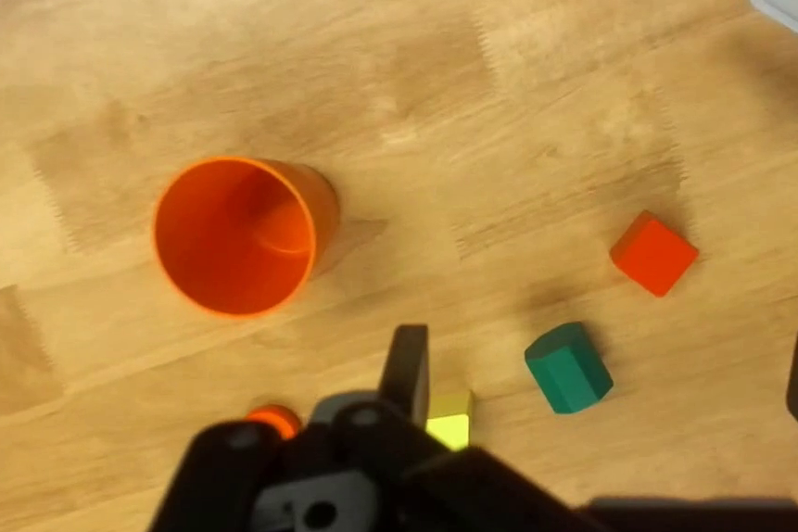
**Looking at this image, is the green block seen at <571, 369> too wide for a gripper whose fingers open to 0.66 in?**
Yes.

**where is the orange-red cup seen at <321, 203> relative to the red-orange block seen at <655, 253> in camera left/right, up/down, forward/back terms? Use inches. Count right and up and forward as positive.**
[-6.8, 1.0, -0.7]

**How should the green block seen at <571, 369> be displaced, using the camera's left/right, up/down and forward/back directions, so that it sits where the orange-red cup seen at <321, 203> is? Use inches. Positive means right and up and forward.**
[-5.1, 3.4, -1.1]

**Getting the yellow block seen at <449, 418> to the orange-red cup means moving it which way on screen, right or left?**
left

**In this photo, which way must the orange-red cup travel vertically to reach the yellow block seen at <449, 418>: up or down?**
down

